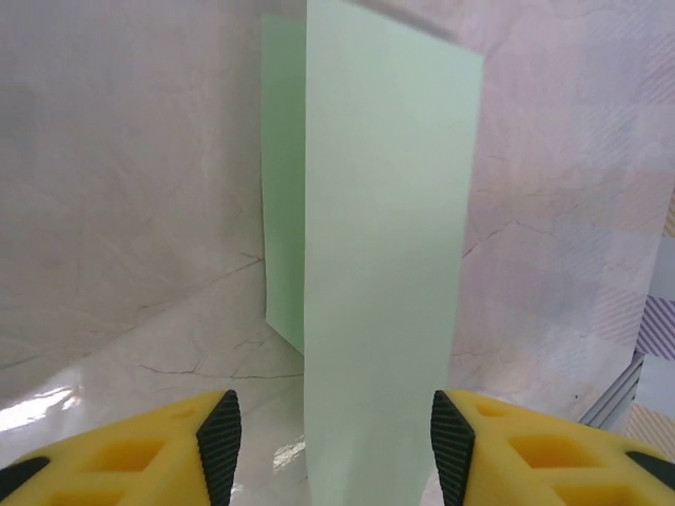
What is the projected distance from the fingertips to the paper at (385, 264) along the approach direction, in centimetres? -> 7.8 cm forward.
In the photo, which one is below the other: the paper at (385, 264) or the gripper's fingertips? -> The gripper's fingertips appear below the paper at (385, 264) in the photo.
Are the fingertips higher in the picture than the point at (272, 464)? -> Yes.
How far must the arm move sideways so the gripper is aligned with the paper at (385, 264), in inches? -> Probably 0.8 in right.
